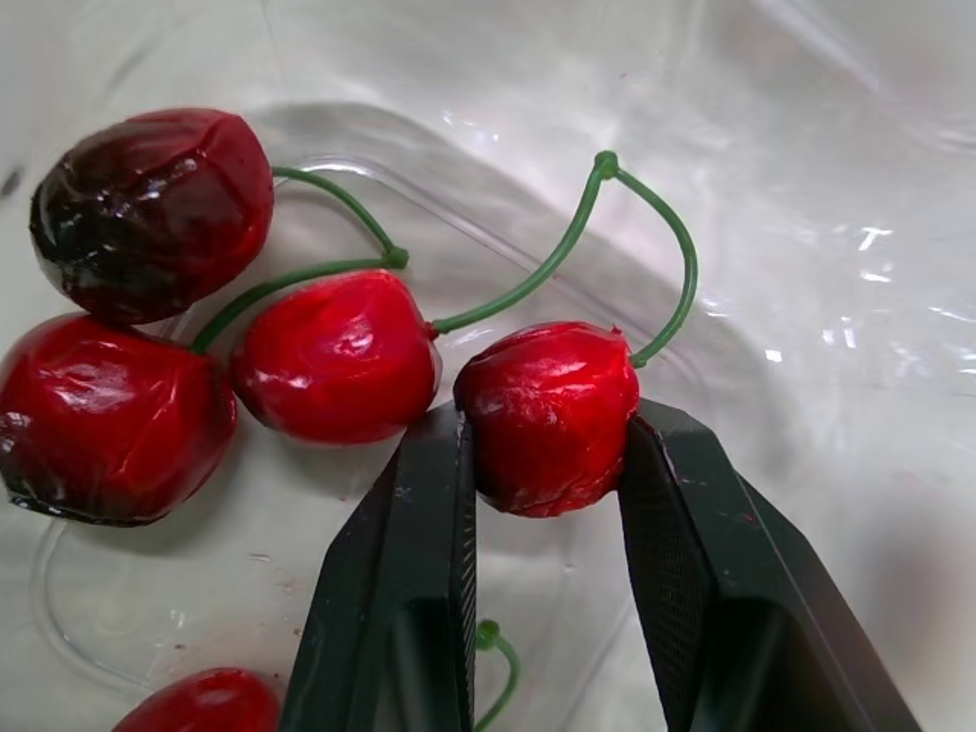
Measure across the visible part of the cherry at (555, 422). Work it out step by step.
Actual size ≈ 2.8 cm
Edge pixels: (529, 329), (580, 507)
Size in pixels = √((580 - 529)² + (507 - 329)²) = 185 px
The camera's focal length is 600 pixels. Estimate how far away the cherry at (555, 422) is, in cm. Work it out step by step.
Depth = focal length × actual size / size in pixels = 600 × 2.8 / 185 = 9.1 cm
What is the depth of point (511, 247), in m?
0.116
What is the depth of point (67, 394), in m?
0.083
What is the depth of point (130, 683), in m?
0.109
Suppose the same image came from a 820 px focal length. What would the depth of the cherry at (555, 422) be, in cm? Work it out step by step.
Depth = focal length × actual size / size in pixels = 820 × 2.8 / 185 = 12.4 cm
